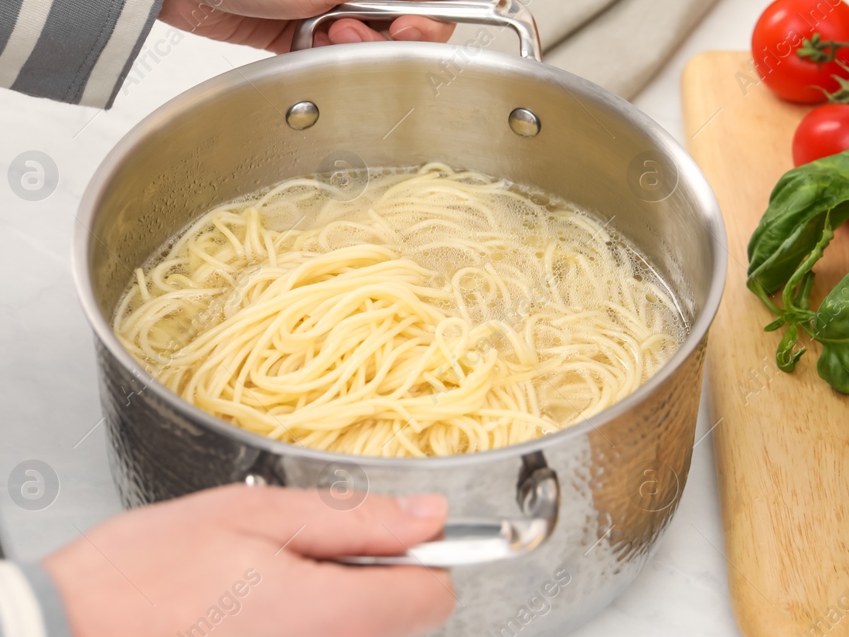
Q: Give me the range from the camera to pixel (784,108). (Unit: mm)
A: 739 mm
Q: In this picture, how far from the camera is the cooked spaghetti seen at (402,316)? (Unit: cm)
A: 59.1 cm
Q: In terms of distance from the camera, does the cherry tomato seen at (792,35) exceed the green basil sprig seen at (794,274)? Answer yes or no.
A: Yes
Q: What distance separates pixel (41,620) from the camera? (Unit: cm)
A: 40.4 cm
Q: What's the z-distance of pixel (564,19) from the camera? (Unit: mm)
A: 746 mm
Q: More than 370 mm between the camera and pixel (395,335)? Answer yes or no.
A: Yes
